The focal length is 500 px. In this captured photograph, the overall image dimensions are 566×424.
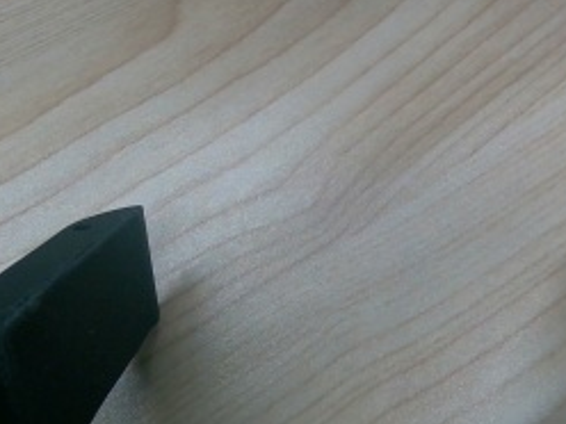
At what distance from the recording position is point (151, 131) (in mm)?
152

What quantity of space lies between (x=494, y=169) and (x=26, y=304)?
11.7cm

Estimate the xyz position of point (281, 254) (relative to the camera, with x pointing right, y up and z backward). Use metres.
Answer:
(0.000, -0.011, -0.132)

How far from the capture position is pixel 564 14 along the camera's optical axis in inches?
6.13

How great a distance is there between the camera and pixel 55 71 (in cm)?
16.5

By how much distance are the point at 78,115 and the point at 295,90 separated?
0.213ft

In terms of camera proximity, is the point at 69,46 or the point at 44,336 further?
the point at 69,46

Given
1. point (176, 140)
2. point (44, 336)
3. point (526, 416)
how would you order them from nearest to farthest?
point (44, 336), point (526, 416), point (176, 140)

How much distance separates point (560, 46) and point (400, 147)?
2.60 inches

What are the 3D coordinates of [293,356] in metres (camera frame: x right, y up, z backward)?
(0.003, -0.036, -0.121)

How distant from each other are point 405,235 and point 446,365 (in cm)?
3.5

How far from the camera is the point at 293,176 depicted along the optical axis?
0.141m

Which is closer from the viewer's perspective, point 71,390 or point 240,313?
point 71,390

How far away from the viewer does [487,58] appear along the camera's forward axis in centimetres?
15.1

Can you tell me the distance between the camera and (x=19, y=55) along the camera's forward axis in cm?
17.0

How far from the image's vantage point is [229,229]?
13.7 cm

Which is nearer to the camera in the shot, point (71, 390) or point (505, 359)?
point (71, 390)

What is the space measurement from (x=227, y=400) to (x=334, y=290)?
1.45 inches

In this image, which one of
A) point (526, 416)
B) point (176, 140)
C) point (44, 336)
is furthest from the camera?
point (176, 140)

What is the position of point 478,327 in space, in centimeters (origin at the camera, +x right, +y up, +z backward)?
(4.9, -2.9, -11.8)

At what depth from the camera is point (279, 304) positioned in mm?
127

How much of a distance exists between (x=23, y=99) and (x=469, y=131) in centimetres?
13.4

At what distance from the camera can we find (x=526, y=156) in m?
0.136
